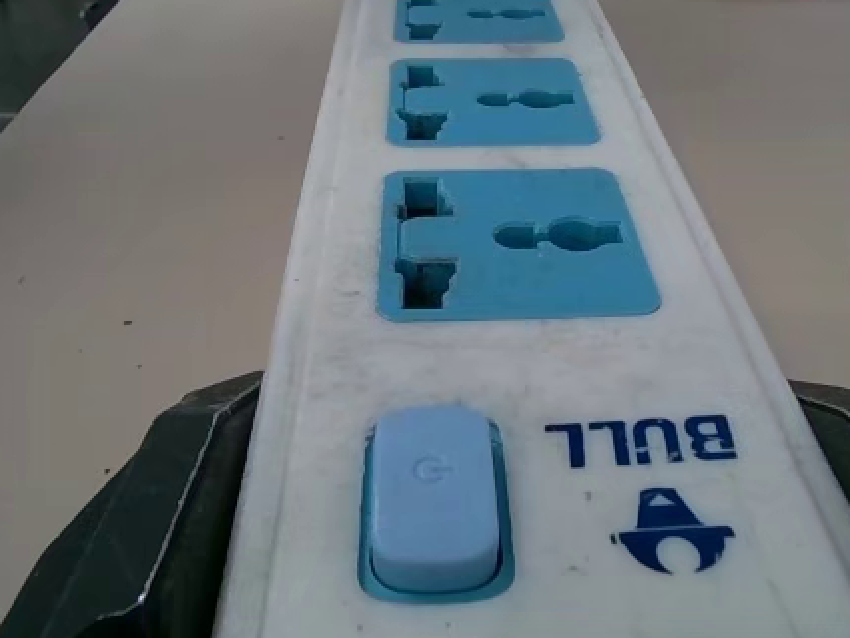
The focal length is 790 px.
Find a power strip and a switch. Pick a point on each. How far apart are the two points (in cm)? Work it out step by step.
Power strip: at (543, 505), depth ~ 6.8 cm
Switch: at (431, 515), depth ~ 6.4 cm
Offset across the image ~ 1.0 cm
Depth offset = 6.8 - 6.4 = 0.4 cm
Straight-line distance = sqrt(offset across the image**2 + depth offset**2) = sqrt(1.0**2 + 0.4**2) = 1.1 cm
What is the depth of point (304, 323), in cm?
8.5
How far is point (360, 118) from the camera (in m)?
0.12
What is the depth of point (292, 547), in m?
0.07
